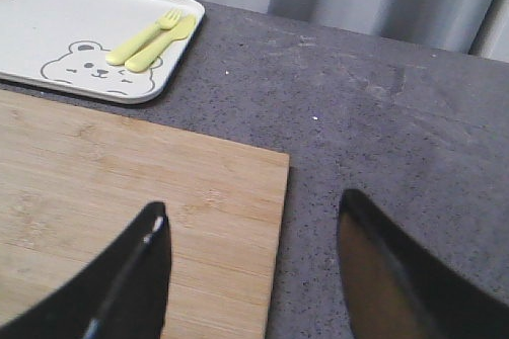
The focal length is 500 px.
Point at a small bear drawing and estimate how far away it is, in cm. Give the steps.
Location: (83, 68)
Opposite edges: (59, 57), (154, 81)
Size in pixels = sqrt((154 - 59)**2 + (81 - 57)**2) = 98 px
True size ~ 10.5 cm
Depth = focal length * true size / size in pixels = 500 * 10.5 / 98 = 53.6 cm
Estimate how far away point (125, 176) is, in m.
0.38
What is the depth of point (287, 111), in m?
0.53
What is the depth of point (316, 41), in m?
0.68
